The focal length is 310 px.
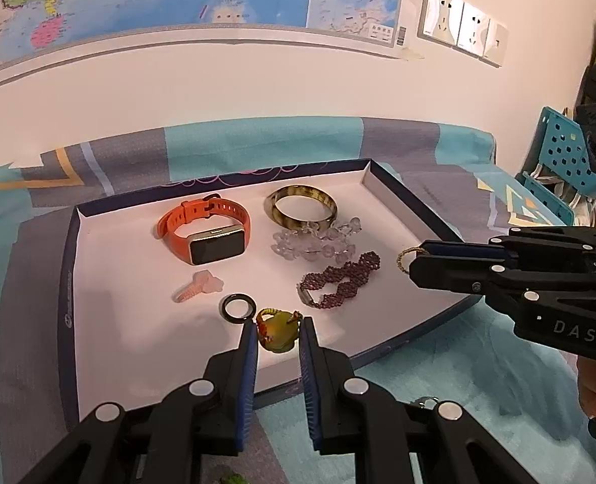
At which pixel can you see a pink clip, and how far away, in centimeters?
(200, 285), 19.7 centimeters

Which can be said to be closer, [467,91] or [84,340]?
[84,340]

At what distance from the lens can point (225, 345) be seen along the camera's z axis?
0.571 feet

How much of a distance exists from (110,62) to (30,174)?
0.472 feet

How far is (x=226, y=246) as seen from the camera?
0.716ft

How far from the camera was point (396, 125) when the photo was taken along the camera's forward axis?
0.423 m

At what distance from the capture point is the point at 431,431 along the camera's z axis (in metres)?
0.064

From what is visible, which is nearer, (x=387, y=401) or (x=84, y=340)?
(x=387, y=401)

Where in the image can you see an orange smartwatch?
[203, 229]

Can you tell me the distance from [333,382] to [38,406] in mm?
173

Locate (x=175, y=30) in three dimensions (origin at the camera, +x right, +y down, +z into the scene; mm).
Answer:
(-116, -211, 237)

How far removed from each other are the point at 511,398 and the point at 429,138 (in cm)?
41.2

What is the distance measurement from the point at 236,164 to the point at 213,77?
0.103 m

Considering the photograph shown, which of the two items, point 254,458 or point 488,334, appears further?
point 488,334

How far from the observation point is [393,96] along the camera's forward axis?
15.88 inches

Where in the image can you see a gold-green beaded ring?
[407, 257]

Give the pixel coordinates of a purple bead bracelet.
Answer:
(341,280)

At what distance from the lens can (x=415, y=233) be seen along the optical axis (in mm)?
284

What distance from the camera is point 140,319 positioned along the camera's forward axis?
17.6 centimetres

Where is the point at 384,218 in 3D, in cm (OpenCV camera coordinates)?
(8.6, -2.3, 29.8)

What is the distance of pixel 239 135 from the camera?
1.074ft

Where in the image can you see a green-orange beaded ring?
(278, 330)

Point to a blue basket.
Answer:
(560, 161)
